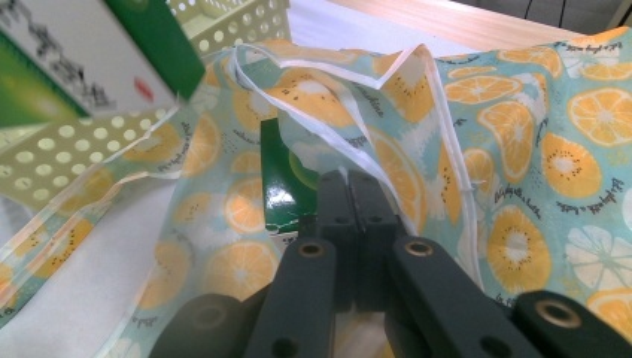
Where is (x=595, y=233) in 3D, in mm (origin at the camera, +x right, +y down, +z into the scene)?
(166, 33, 191)

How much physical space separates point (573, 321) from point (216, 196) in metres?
0.234

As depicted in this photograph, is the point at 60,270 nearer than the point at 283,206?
No

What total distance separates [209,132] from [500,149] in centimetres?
19.7

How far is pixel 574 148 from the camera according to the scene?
0.716 feet

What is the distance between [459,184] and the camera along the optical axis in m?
0.128

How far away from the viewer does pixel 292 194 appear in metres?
0.156

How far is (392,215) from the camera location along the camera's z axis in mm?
82

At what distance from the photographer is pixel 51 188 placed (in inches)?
9.59

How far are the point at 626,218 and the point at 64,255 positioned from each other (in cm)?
38.4

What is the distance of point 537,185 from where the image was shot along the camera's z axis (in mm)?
209

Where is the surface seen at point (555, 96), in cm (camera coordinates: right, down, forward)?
(17.4, -6.0, 23.3)

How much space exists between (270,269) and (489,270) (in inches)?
5.31

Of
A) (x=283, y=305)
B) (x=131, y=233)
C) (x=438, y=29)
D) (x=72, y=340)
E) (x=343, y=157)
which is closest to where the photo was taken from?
(x=283, y=305)

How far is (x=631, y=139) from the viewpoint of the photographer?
0.212 meters

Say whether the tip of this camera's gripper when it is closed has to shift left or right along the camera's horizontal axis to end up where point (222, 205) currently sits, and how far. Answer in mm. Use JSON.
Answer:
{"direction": "left", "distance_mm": 80}

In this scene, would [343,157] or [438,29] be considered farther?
[438,29]

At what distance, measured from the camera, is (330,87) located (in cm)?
15.6

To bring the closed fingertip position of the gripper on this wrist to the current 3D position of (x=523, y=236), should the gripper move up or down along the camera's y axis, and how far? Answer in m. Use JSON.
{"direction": "down", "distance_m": 0.029}

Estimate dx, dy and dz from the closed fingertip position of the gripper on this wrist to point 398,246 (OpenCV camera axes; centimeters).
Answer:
(0.9, 0.8, -4.2)

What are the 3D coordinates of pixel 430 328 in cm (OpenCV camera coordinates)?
(1.9, 2.5, 5.3)

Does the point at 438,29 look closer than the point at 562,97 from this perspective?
No

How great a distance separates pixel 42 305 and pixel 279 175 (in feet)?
0.686

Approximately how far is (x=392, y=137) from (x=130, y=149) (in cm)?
22.1

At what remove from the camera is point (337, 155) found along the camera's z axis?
11.9cm

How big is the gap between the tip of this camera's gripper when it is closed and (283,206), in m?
0.050

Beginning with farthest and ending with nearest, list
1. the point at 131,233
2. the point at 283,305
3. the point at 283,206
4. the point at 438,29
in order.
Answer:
the point at 438,29 → the point at 131,233 → the point at 283,206 → the point at 283,305
